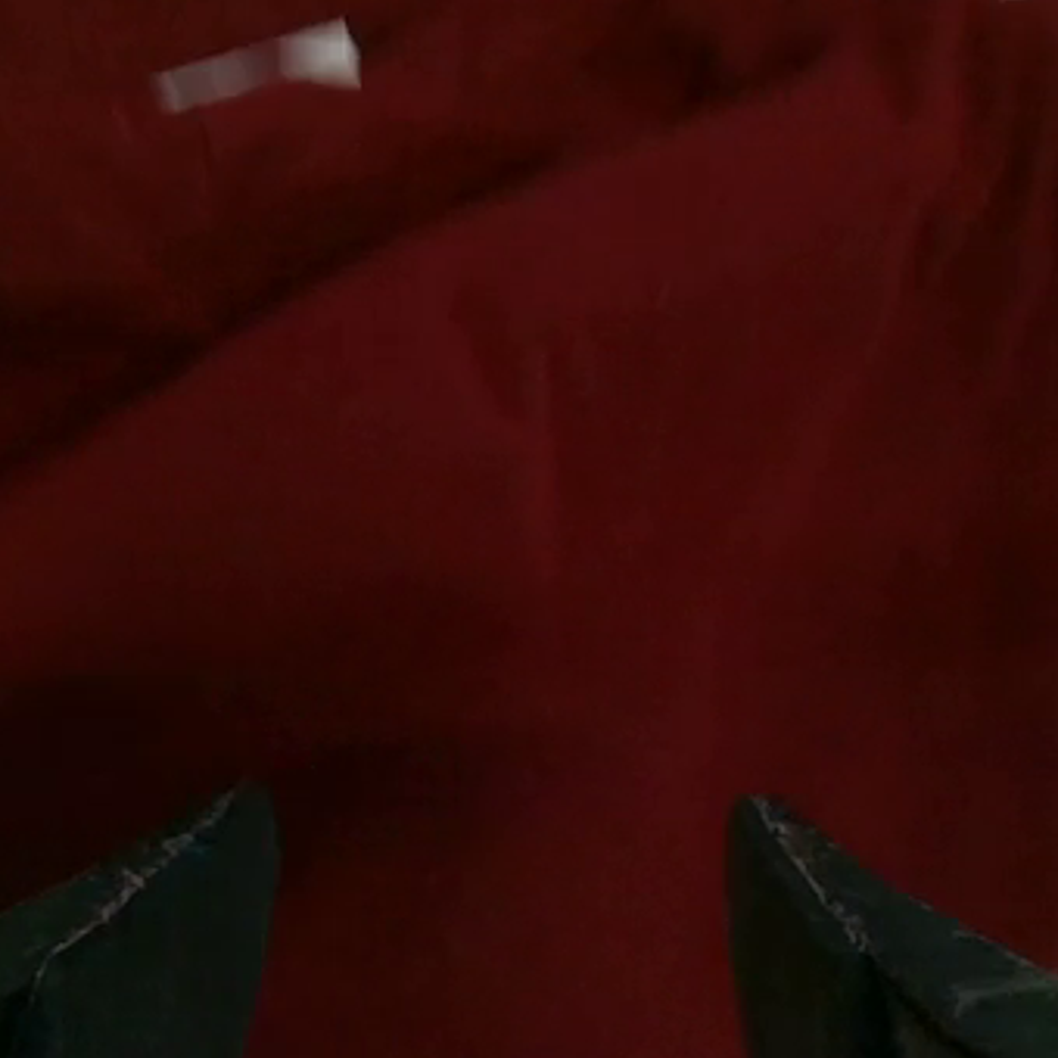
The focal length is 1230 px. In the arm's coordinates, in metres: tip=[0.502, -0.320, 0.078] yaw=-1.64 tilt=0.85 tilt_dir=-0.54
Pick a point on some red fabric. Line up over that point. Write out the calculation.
Red fabric: at (577, 434)
Spot straight below the gripper: (393, 764)
Gap right in the picture: about 0.029 m
Gap up in the picture: about 0.048 m
Picture right, in the arm's axes = (cos(yaw), sin(yaw)) = (cos(-1.64), sin(-1.64)) = (-0.069, -0.998)
Picture up, in the arm's axes = (-sin(yaw), cos(yaw)) = (0.998, -0.069)
Move = gap right * picture right + gap up * picture up = 0.029 * (-0.069, -0.998) + 0.048 * (0.998, -0.069) = (0.046, -0.032) m
New position = tip + move = (0.502, -0.320) + (0.046, -0.032) = (0.548, -0.352) m
Distance to move = sqrt(0.046^2 + (-0.032)^2) = 0.056 m
Lined up before the move (within 0.02 m)? 0.056 >= 0.02, so no
